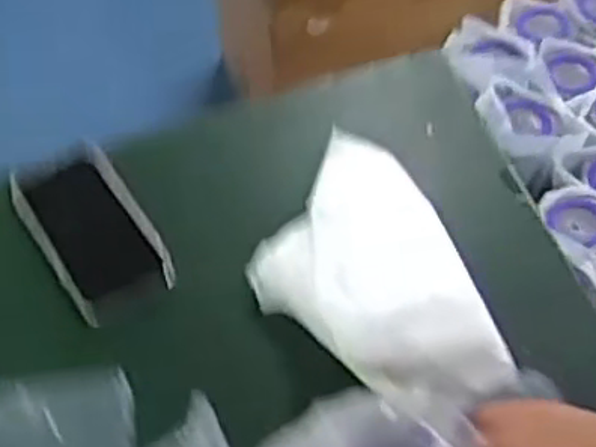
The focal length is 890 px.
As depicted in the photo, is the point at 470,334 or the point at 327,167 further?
the point at 327,167

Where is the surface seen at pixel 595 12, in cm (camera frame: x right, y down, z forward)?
(35.0, -24.8, 104.9)

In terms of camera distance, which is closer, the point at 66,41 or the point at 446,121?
the point at 446,121

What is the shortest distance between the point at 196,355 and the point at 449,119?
0.32m

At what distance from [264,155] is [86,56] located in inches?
39.82

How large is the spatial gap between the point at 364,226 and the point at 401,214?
0.03 metres

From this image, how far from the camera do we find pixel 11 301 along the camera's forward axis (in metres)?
0.70

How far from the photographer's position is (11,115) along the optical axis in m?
1.69

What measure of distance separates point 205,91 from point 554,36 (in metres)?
0.98

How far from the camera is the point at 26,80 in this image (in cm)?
167.5

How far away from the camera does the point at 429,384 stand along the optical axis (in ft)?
2.12

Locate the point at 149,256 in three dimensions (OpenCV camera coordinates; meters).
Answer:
(-0.122, 0.027, 0.739)

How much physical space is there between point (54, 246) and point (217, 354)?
6.56 inches

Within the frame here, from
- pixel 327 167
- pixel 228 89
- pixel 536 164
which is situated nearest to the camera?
pixel 327 167

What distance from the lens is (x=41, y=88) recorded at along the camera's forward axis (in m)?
1.70

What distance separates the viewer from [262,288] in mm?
708

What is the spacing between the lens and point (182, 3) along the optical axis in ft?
5.66

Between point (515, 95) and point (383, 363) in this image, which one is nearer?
point (383, 363)

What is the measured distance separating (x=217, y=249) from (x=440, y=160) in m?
0.23

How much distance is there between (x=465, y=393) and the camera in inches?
25.44

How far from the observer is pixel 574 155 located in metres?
0.94

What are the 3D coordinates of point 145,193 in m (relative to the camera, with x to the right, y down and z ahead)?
(-0.131, -0.026, 0.775)

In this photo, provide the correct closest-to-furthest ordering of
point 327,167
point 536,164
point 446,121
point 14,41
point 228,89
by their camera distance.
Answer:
1. point 327,167
2. point 446,121
3. point 536,164
4. point 14,41
5. point 228,89
